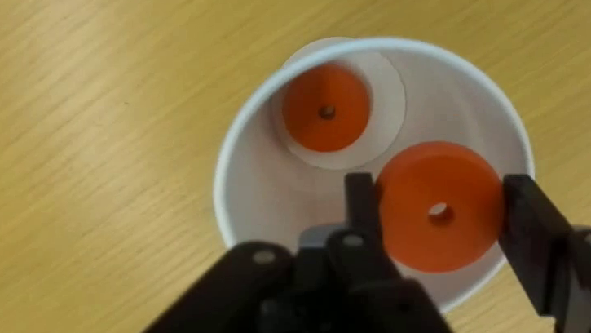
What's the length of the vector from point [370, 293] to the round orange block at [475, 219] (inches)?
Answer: My estimate is 2.8 inches.
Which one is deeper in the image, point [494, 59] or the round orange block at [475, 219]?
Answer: Point [494, 59], by depth.
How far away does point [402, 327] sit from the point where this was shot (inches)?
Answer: Point [402, 327] sits about 3.6 inches away.
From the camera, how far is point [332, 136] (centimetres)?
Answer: 26.1 centimetres or so.
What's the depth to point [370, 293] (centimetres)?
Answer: The depth is 10.1 centimetres.
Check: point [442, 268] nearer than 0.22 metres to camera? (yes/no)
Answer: Yes
